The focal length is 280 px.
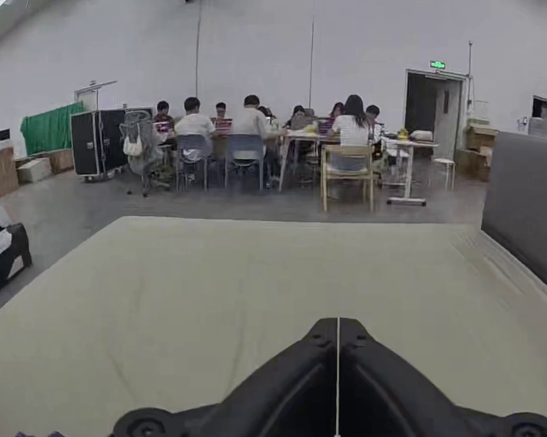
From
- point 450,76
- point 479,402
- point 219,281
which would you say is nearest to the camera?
point 479,402

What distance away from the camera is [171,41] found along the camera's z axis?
5359mm

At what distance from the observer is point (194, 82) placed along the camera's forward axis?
5644 millimetres

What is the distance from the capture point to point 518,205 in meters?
0.820

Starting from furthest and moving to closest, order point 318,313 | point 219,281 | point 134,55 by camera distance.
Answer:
point 134,55 → point 219,281 → point 318,313

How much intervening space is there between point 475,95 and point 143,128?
21.766 feet

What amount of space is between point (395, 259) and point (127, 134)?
3588 millimetres

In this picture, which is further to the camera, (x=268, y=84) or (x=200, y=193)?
(x=268, y=84)

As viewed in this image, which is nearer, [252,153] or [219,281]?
[219,281]

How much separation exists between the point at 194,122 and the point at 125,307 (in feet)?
9.682

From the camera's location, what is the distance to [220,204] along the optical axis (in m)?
3.249

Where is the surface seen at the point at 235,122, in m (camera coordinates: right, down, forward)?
(-0.477, -1.103, 3.106)

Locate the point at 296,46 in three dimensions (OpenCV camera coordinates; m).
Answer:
(0.318, -3.568, 5.036)

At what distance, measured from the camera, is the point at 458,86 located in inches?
189.61

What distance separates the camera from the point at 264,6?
4795mm

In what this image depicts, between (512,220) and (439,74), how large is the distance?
18.366 ft

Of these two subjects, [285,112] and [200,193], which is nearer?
[200,193]

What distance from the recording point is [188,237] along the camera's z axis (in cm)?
124.0

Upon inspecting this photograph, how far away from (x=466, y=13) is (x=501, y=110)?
2565mm

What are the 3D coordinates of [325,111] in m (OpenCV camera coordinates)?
(1.025, -2.266, 5.454)

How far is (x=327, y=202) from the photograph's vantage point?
3.220 m

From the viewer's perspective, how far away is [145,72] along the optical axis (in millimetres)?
5715

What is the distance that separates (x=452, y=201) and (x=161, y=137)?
4104mm
